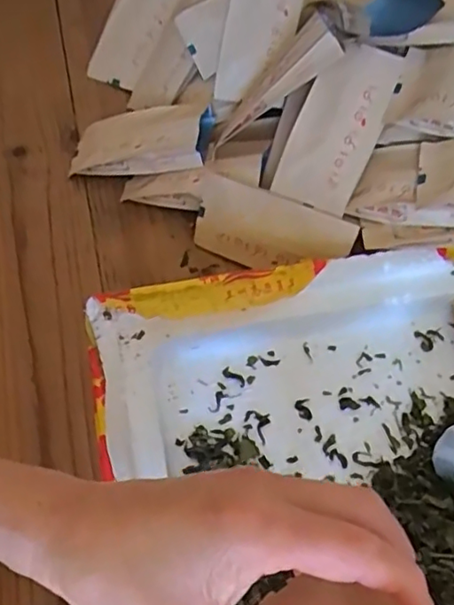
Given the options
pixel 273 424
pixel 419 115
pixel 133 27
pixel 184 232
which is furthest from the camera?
pixel 133 27

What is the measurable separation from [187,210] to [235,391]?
0.500 ft

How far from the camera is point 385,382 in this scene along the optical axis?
13.97 inches

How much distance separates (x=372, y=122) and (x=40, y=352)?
26.0cm

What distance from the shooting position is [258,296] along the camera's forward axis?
346 mm

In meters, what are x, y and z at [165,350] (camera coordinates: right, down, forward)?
(-0.035, 0.028, 0.345)

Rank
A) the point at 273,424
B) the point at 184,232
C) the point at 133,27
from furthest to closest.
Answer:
1. the point at 133,27
2. the point at 184,232
3. the point at 273,424

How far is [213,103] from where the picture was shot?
0.46 meters

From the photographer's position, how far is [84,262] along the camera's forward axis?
1.380 feet

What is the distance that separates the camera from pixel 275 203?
40.1 cm

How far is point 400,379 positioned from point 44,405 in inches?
8.51

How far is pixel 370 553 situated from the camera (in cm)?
19.7

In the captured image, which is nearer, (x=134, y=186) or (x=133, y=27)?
(x=134, y=186)

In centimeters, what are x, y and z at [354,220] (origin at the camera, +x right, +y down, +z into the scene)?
(8.3, -5.3, 39.2)

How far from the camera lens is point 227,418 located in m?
0.34

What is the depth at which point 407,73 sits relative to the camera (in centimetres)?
39.7

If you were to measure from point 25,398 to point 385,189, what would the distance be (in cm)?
26.1

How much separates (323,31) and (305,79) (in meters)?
0.03

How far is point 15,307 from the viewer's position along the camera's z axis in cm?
41.1

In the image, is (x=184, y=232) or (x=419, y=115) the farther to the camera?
(x=184, y=232)

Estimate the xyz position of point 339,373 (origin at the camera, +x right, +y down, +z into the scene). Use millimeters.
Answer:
(68, 43, 357)

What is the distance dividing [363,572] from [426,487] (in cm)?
12.6
